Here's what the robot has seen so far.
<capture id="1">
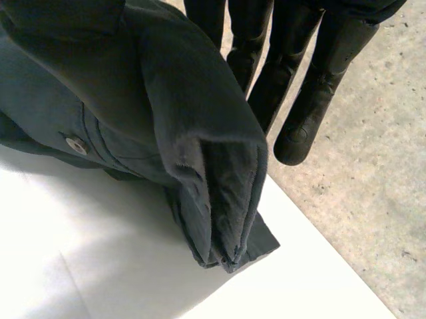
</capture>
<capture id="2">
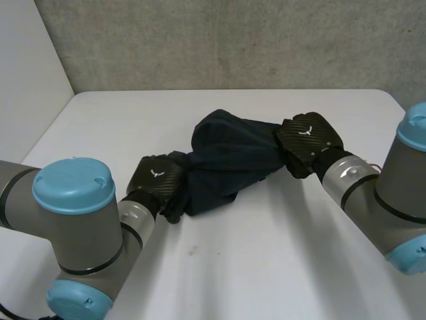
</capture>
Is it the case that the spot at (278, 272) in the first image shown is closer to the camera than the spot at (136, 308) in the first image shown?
Nope
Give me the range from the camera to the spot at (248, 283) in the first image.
~316 mm
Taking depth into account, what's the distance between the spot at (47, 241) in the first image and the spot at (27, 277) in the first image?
~29 mm
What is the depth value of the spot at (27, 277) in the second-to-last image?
~177 mm
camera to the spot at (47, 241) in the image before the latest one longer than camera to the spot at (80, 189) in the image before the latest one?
Nope
